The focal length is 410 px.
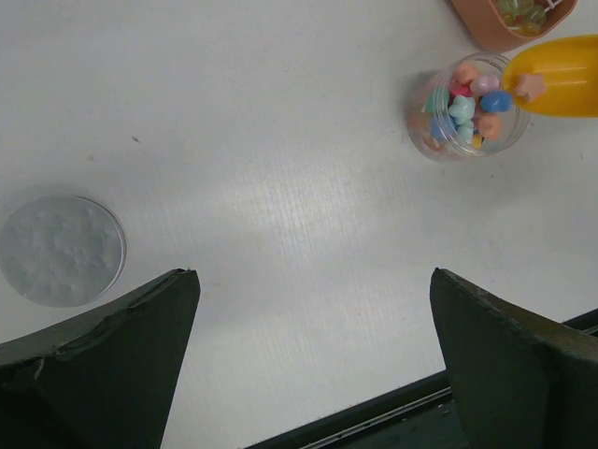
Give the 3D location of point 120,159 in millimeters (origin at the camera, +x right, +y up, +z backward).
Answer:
(-138, 50, -320)

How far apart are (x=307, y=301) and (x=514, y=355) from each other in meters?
0.28

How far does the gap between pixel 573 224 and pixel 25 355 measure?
486mm

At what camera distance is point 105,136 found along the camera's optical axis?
0.32 meters

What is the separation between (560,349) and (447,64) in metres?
0.36

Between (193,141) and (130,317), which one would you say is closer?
(130,317)

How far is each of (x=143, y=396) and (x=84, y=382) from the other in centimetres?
3.0

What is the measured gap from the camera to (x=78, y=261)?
314 mm

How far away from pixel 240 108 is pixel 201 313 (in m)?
0.17

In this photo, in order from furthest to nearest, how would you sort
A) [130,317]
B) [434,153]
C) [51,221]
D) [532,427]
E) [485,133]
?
[434,153]
[485,133]
[51,221]
[130,317]
[532,427]

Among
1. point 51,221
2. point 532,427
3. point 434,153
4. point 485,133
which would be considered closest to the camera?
point 532,427

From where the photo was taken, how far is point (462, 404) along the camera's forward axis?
11.4 centimetres

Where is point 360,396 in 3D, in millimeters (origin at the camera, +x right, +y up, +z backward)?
(57, -159, -372)

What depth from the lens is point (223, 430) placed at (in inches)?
13.59

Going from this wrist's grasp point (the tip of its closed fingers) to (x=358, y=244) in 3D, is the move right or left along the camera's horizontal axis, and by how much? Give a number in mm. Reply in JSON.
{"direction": "right", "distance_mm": 49}

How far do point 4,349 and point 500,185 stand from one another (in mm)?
413

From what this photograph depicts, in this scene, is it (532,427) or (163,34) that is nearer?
(532,427)

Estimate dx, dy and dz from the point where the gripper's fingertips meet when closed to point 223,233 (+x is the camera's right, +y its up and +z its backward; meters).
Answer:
(-0.067, 0.012, -0.190)

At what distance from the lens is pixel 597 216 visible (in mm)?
424

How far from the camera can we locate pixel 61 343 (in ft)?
0.26

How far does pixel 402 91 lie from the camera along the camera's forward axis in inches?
14.54

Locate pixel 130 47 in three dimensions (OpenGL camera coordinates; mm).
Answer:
(-130, 137, -318)

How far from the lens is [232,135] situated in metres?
0.34

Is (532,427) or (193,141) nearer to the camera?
(532,427)

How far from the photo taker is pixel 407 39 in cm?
36.8

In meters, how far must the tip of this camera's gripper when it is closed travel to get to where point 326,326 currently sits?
0.23

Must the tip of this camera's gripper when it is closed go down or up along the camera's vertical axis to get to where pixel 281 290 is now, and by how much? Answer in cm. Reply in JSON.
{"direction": "down", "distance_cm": 3.7}
